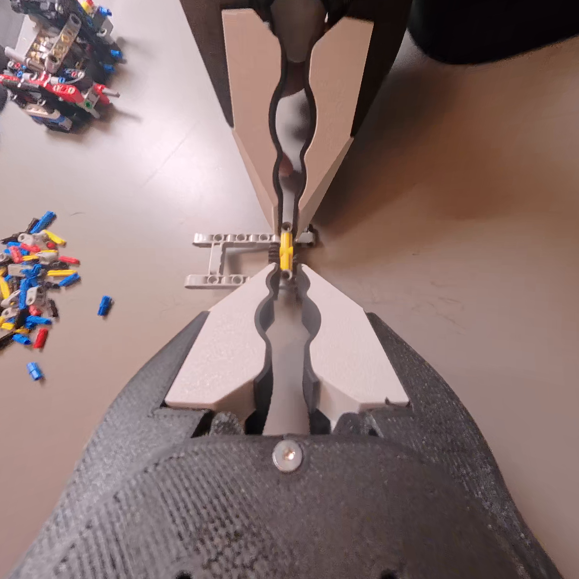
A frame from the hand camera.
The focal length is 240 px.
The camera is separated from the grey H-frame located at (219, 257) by 16.9cm.
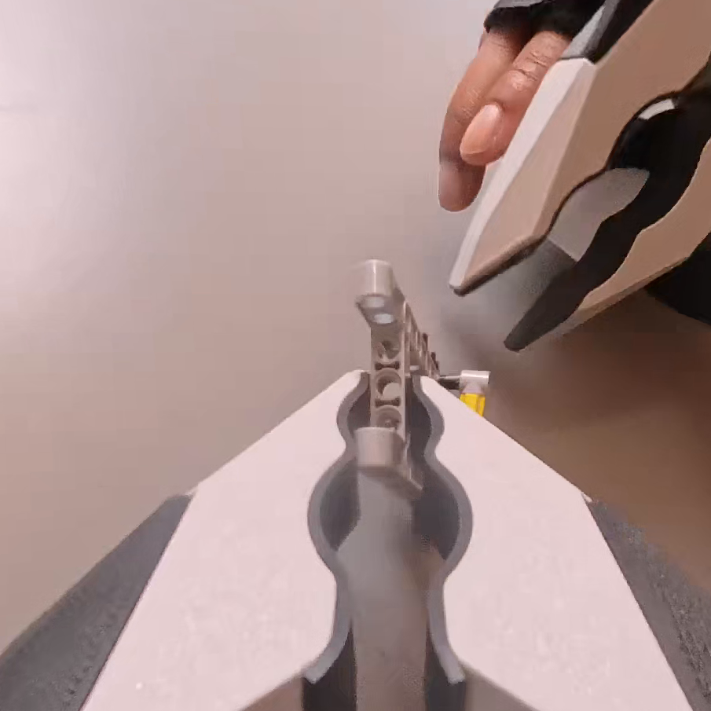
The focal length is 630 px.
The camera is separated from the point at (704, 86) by 20.8cm.
